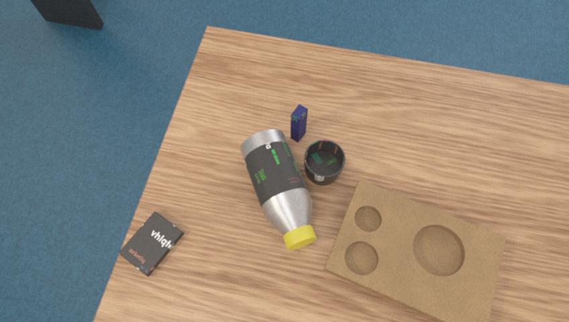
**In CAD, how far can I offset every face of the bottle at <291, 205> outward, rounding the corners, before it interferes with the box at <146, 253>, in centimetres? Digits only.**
8.4

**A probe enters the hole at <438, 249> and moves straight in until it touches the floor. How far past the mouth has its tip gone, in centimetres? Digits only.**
1.0

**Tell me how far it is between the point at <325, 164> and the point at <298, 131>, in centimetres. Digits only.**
4.7

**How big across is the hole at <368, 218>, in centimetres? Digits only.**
2.8

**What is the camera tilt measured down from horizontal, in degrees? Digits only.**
66

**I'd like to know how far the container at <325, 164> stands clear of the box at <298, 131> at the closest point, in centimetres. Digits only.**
2.1

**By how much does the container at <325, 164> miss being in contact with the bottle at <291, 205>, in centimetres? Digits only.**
0.8

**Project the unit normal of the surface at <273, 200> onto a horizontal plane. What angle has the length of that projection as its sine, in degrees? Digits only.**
32

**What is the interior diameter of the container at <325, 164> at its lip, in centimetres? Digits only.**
4.0

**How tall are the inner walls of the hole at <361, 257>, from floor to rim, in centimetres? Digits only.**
0.8

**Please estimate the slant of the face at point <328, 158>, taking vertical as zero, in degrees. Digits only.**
90

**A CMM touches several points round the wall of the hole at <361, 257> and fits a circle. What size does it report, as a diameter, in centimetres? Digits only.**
3.3

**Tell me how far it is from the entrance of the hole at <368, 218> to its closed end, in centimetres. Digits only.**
0.9

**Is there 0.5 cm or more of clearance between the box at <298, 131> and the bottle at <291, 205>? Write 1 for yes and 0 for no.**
1

